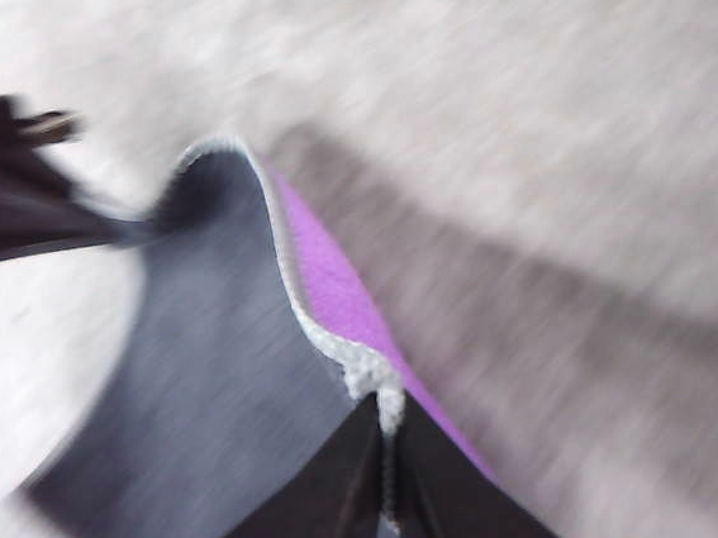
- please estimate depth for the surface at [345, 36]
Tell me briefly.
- The depth of the surface at [345, 36] is 23.3 cm.
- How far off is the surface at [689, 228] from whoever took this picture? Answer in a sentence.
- The range from the camera to the surface at [689, 228] is 13.4 cm.
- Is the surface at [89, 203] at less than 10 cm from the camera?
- No
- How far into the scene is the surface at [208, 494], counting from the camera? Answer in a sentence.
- The surface at [208, 494] lies at roughly 25.0 cm from the camera.
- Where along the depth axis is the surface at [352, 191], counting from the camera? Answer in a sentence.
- The surface at [352, 191] has a depth from the camera of 21.7 cm.
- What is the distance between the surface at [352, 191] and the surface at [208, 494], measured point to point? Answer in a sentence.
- The segment joining the surface at [352, 191] and the surface at [208, 494] has a length of 14.4 cm.
